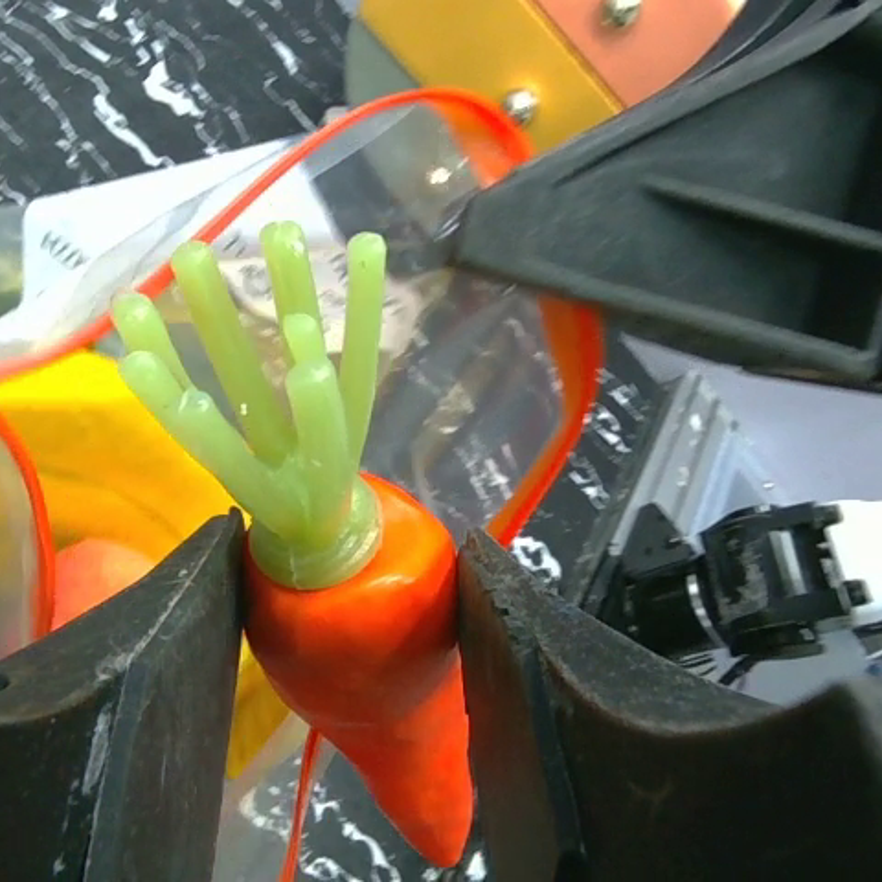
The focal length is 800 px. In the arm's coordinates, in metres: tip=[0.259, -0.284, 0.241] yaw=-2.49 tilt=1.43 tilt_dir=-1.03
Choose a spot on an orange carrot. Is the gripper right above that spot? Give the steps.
Orange carrot: pixel (355, 638)
Spot straight below the gripper: (350, 548)
Error right in the picture ≈ -0.006 m
Error up in the picture ≈ -0.021 m
Picture right, in the arm's axes = (cos(yaw), sin(yaw)) = (cos(-2.49), sin(-2.49)) = (-0.795, -0.606)
Picture up, in the arm's axes = (-sin(yaw), cos(yaw)) = (0.606, -0.795)
Move = error right · picture right + error up · picture up = -0.006 · (-0.795, -0.606) + (-0.021) · (0.606, -0.795) = (-0.008, 0.020) m
Target = tip + move = (0.259, -0.284) + (-0.008, 0.020) = (0.251, -0.264) m
Distance to move = √((-0.008)² + 0.020²) = 0.022 m
Lined up (within 0.02 m)? 0.022 ≥ 0.02, so no
